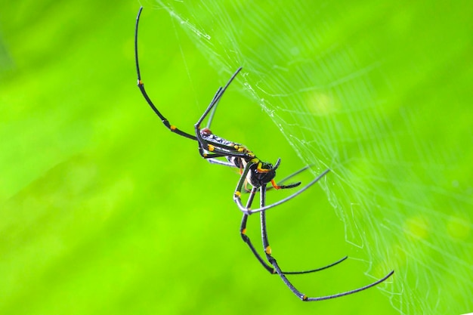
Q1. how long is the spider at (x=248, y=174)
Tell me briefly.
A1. Looks like 13.5 cm.

